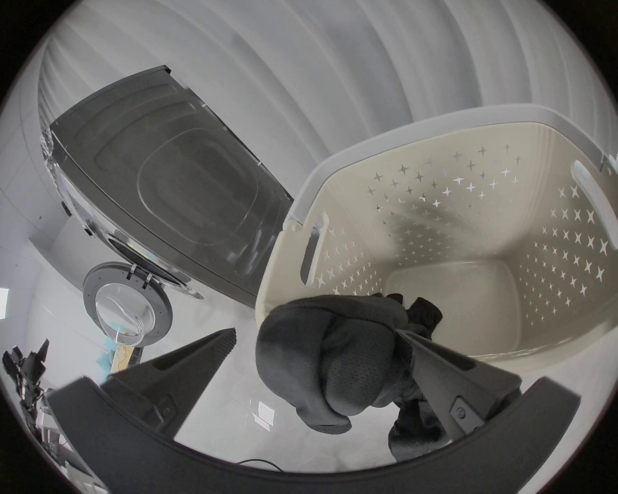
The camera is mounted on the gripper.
- point [458, 279] camera range: 312 millimetres
- range to point [407, 257]: 382 millimetres
- point [250, 243] compared to point [308, 220], nearer: point [308, 220]
- point [159, 300] observed depth: 560 millimetres
- true distance point [242, 275] to point [250, 243]: 87 millimetres
